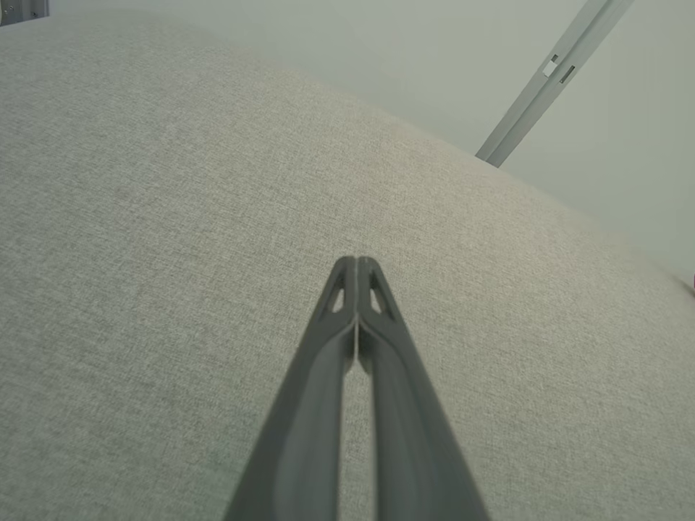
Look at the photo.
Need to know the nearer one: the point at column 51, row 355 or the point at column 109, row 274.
The point at column 51, row 355 is closer.
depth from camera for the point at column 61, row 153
The camera is 194 mm from the point at column 61, row 153.
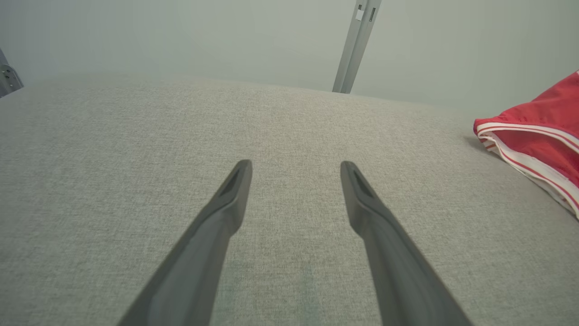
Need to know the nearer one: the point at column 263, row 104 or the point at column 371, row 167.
The point at column 371, row 167 is closer.
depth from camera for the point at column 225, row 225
The camera is 76 mm from the point at column 225, row 225.
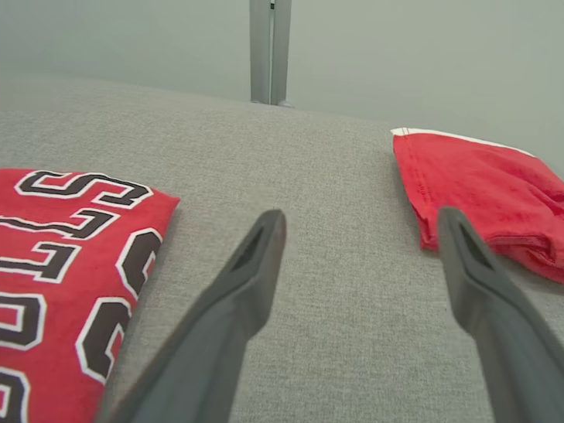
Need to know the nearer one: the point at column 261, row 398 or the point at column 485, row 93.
The point at column 261, row 398 is closer.
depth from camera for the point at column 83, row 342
The camera is 189 mm from the point at column 83, row 342.
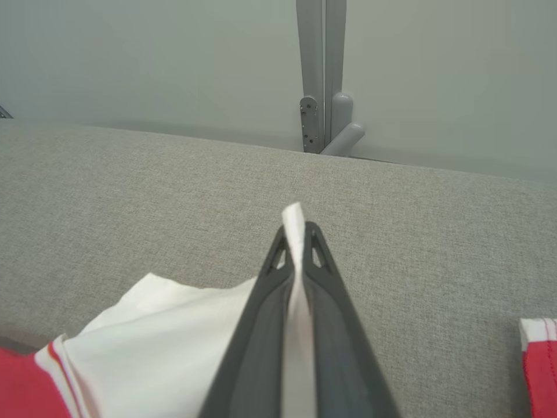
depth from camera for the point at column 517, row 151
The camera is 507 mm from the point at column 517, row 151.
